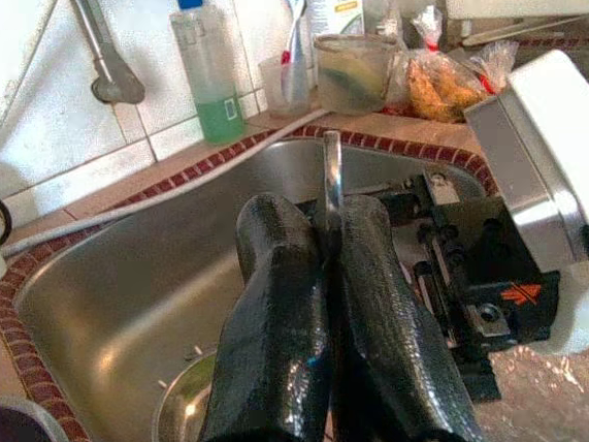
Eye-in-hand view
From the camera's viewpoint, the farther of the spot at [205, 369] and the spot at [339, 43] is the spot at [339, 43].
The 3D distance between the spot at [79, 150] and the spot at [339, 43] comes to 36.5 centimetres.
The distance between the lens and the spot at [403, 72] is 53.6 centimetres.
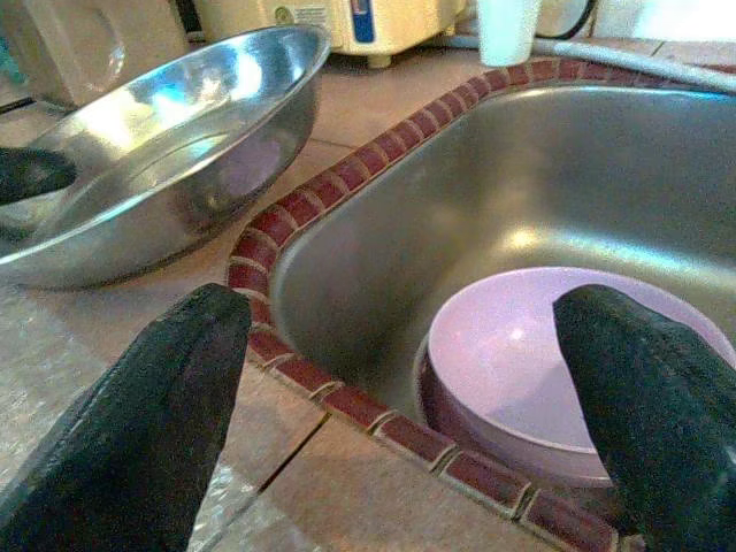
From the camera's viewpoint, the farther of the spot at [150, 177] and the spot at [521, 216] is the spot at [521, 216].
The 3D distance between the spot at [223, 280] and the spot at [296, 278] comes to 3.9 centimetres.
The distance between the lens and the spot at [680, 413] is 6.4 centimetres.
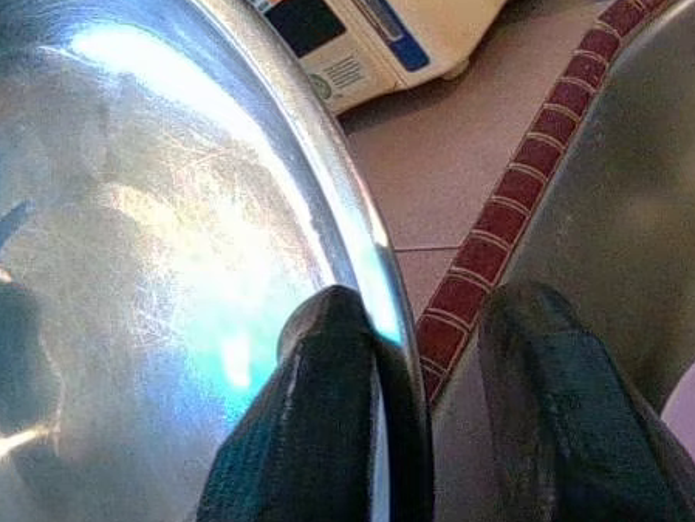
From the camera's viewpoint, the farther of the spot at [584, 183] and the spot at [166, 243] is the spot at [584, 183].
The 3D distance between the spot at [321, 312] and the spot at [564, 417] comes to 3.4 centimetres.
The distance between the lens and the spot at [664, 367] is 28.5 centimetres.
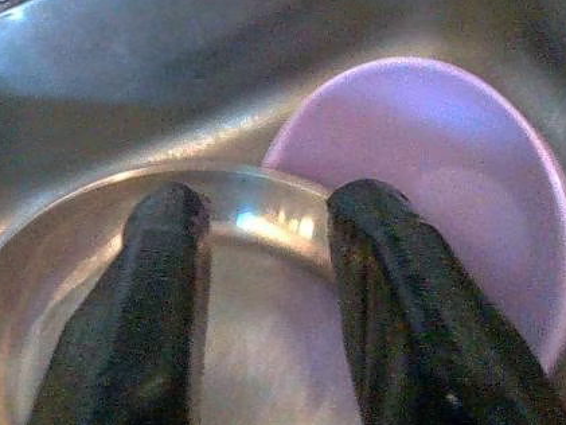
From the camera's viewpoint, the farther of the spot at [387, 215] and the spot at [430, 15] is the spot at [430, 15].
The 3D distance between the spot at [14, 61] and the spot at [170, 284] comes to 27.7 centimetres.
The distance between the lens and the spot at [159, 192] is 10.4 centimetres.
